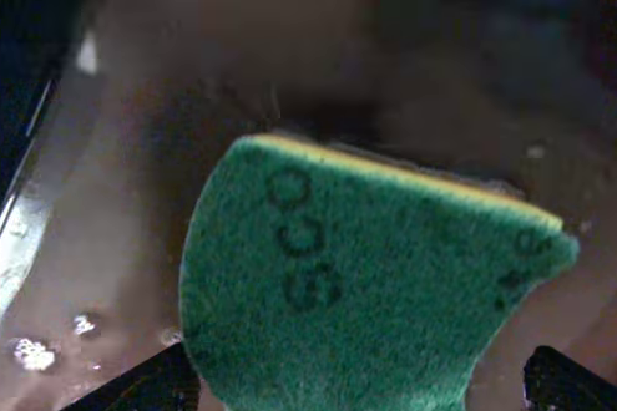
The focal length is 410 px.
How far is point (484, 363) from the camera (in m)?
0.117
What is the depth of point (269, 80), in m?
0.091
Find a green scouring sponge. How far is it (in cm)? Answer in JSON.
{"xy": [364, 264], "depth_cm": 7.3}
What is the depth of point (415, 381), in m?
0.084
